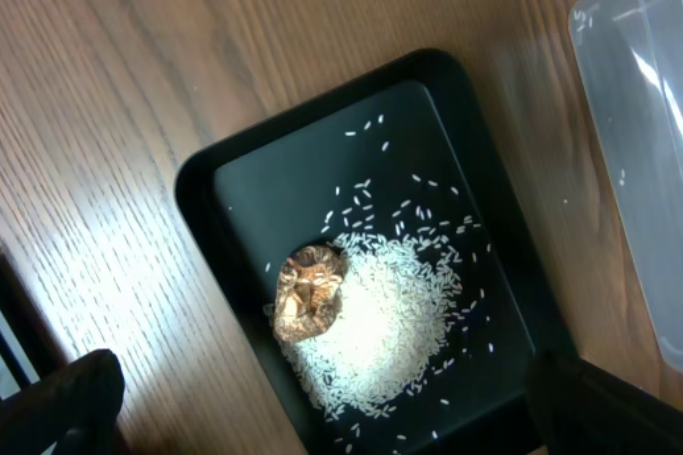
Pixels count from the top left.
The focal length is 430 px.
fingertips to the black tray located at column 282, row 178 along approach axis (mm) ... 198
the black tray left or right of hand ... left
